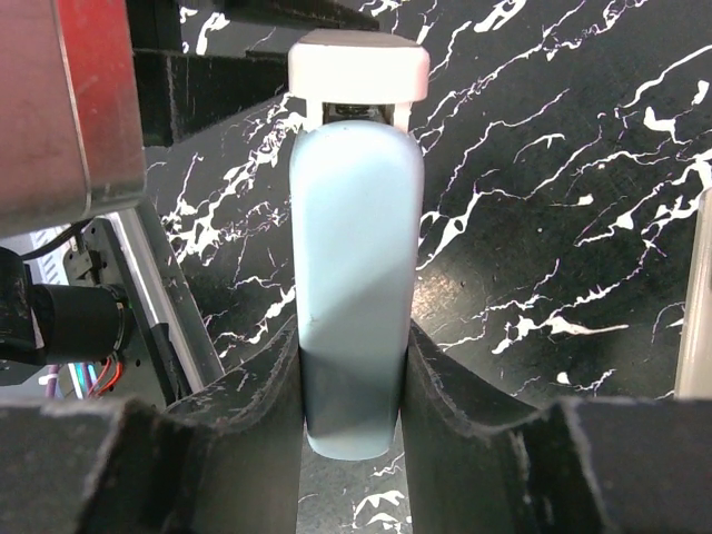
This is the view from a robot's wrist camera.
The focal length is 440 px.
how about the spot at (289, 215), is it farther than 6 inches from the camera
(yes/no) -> yes
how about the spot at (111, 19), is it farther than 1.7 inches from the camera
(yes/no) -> yes
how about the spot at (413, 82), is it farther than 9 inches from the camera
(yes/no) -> no
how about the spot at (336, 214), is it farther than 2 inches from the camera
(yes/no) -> yes
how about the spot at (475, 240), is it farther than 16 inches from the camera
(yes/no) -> no
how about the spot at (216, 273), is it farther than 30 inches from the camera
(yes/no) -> no
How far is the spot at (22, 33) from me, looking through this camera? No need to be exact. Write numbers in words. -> three inches
